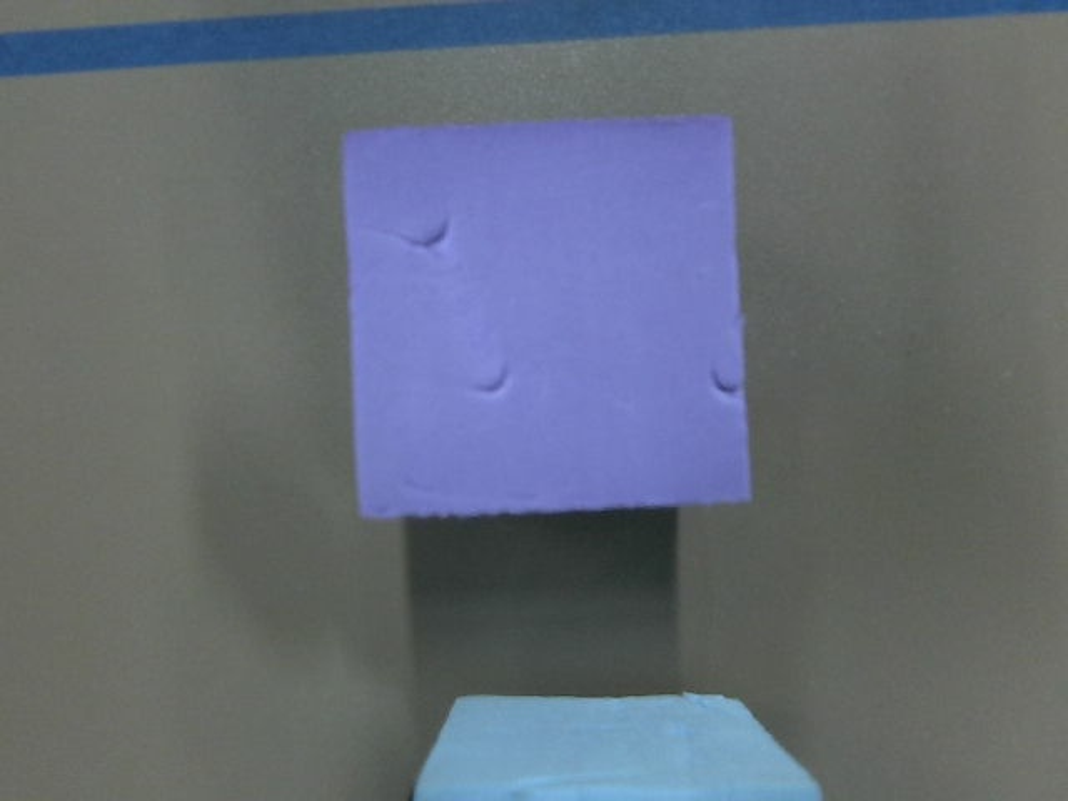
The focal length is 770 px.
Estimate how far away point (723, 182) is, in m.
0.12
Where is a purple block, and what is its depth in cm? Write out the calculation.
Position in the image: (546, 312)
Opposite edges: (536, 123), (555, 510)
Apparent size = sqrt((555 - 536)**2 + (510 - 123)**2) = 387 px
Actual size ~ 6.0 cm
Depth = focal length * actual size / apparent size = 770 * 6.0 / 387 = 11.9 cm
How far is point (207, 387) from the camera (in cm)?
18.0
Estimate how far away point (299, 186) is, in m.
0.18
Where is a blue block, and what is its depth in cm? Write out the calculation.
Position in the image: (658, 746)
Opposite edges: (434, 747), (781, 747)
Apparent size = 781 - 434 = 347 px
Actual size ~ 6.4 cm
Depth = focal length * actual size / apparent size = 770 * 6.4 / 347 = 14.2 cm
